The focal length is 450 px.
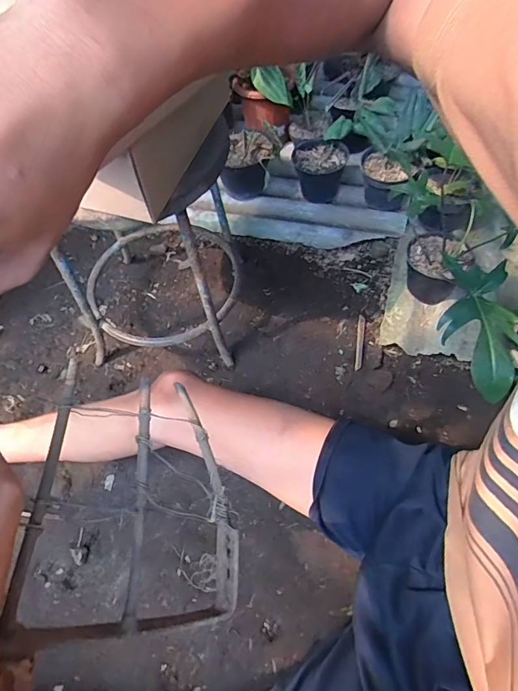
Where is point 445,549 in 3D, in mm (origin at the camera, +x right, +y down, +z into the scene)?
(198, 216, 473)

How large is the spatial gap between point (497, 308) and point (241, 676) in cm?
63.8

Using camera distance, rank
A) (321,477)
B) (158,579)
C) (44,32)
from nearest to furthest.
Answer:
1. (44,32)
2. (321,477)
3. (158,579)

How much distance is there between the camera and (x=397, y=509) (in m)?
0.497

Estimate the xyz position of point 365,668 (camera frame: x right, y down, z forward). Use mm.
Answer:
(106, 323, 447)

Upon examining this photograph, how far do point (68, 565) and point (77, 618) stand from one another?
7.8 cm

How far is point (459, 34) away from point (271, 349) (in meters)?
0.687

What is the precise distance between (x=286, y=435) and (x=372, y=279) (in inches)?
19.49

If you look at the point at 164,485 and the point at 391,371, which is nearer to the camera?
the point at 164,485

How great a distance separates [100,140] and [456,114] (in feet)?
0.680

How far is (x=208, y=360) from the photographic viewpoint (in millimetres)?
884

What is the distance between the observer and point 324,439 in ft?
1.909

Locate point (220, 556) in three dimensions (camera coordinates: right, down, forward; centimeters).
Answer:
(-2.5, 13.6, 28.9)

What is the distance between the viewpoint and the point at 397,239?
1.007 m

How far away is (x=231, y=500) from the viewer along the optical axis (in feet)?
2.455

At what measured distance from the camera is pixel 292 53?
25.2cm

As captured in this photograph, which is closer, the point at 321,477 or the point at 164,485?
the point at 321,477

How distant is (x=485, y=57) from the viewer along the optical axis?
0.231 m

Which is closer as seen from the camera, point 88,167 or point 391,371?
point 88,167

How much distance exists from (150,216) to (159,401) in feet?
0.832

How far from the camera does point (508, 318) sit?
26.48 inches

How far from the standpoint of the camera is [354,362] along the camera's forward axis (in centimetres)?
86.4

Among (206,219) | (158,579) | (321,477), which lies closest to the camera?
(321,477)
